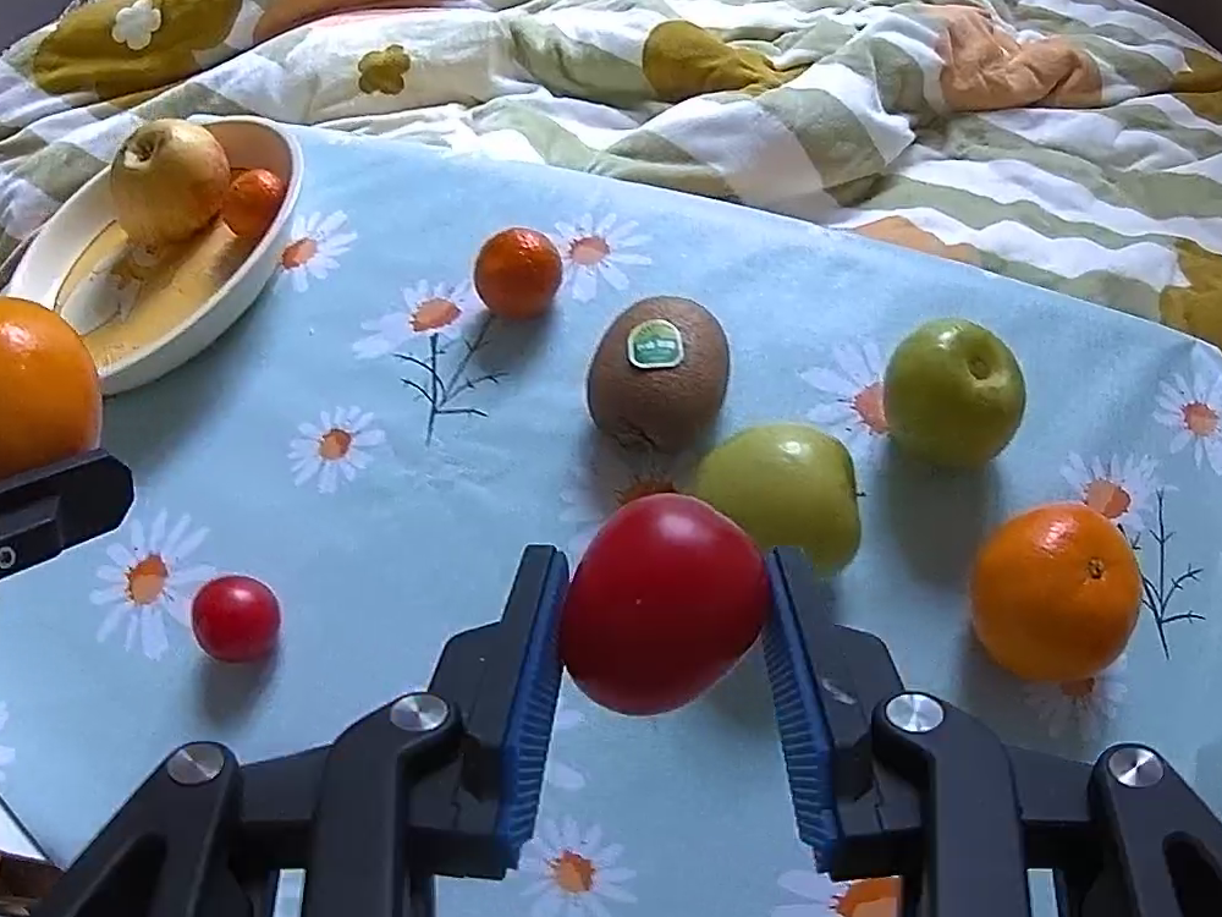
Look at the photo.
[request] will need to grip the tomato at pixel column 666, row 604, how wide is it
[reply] 1.1 inches
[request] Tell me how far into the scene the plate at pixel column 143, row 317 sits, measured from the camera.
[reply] 12.7 inches
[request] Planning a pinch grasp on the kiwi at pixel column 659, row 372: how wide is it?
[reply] 1.9 inches
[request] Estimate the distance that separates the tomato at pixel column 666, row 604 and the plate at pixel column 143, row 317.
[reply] 13.9 inches
